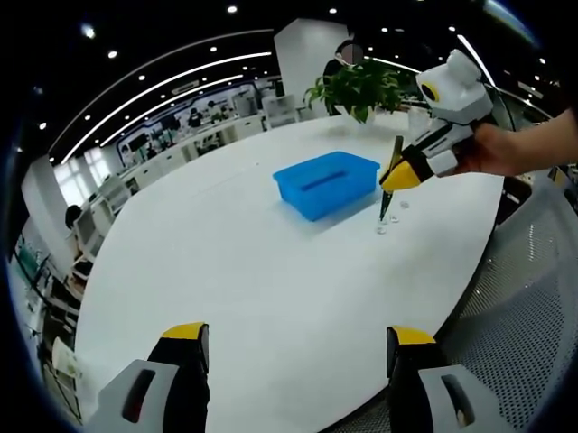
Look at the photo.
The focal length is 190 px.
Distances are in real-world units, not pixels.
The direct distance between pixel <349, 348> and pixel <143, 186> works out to 286.9 centimetres.
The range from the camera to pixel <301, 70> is 235.3 centimetres.
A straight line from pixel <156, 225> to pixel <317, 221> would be 42.1 centimetres long.
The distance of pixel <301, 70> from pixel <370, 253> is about 349.8 centimetres.
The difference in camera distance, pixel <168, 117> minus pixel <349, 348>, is 350.0 centimetres.
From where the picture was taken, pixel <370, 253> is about 23.6 centimetres away.
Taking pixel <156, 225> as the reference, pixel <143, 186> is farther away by 147.2 centimetres.
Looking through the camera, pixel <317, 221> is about 30.0 centimetres away.
